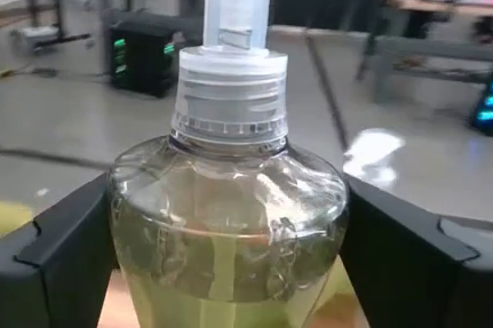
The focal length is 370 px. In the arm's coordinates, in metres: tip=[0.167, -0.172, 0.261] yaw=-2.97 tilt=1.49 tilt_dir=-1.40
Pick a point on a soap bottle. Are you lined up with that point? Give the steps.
Soap bottle: pixel (224, 216)
Going straight down, the gripper lands at: (230, 184)
Error right in the picture ≈ -0.005 m
Error up in the picture ≈ -0.028 m
Picture right, in the arm's axes = (cos(yaw), sin(yaw)) = (cos(-2.97), sin(-2.97)) = (-0.985, -0.171)
Picture up, in the arm's axes = (-sin(yaw), cos(yaw)) = (0.171, -0.985)
Move = error right × picture right + error up × picture up = -0.005 × (-0.985, -0.171) + (-0.028) × (0.171, -0.985) = (0.000, 0.028) m
New position = tip + move = (0.167, -0.172) + (0.000, 0.028) = (0.167, -0.144) m
Distance to move = √(0.000² + 0.028²) = 0.028 m
Lined up (within 0.02 m)? 0.028 ≥ 0.02, so no
